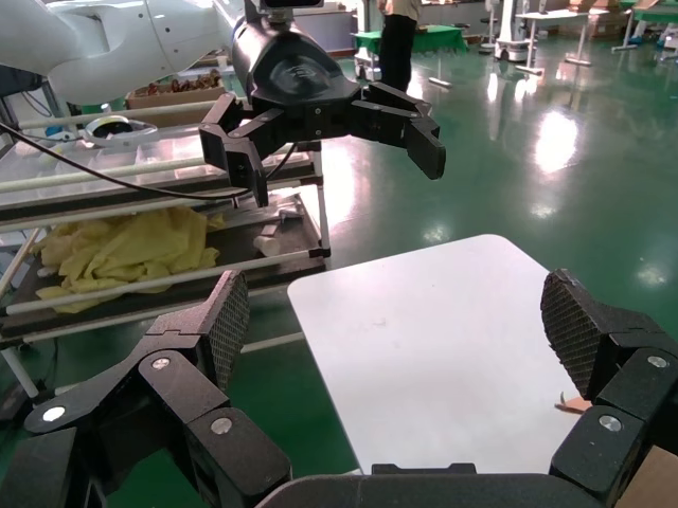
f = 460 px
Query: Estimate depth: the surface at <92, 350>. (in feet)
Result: It's about 6.2 ft away.
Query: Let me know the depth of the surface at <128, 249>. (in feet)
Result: About 4.7 ft from the camera.
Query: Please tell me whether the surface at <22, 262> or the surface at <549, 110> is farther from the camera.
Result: The surface at <549, 110> lies farther out.
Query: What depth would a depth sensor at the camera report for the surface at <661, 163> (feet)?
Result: 9.9 ft from the camera.
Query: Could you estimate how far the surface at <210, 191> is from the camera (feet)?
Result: It's roughly 4.4 ft from the lens.
